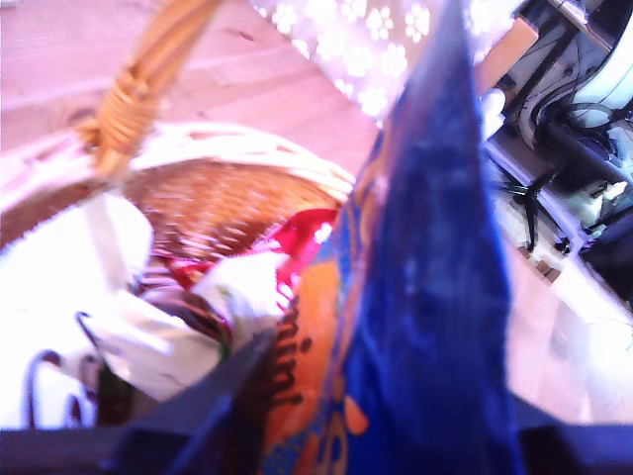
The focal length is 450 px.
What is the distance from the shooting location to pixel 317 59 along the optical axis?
548 millimetres

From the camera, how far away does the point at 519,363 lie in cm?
40.0

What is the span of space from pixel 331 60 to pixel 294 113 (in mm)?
128

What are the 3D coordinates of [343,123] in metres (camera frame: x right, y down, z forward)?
(0.023, -0.134, 0.500)

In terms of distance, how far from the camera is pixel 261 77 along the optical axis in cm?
46.8

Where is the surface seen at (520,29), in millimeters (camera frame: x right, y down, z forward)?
(207, -224, 472)

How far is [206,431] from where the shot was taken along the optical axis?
0.263 feet

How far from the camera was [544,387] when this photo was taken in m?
0.397

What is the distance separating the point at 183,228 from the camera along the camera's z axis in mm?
219

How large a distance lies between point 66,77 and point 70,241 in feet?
0.801

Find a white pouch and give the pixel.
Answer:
(149,328)

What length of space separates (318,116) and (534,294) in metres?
0.301

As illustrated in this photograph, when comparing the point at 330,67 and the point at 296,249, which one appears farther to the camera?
the point at 330,67

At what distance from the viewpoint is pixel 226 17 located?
506 millimetres

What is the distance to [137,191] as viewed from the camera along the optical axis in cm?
18.0

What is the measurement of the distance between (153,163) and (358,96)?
1.371 feet

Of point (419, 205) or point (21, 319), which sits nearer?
point (419, 205)

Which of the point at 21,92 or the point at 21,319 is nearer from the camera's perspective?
the point at 21,319
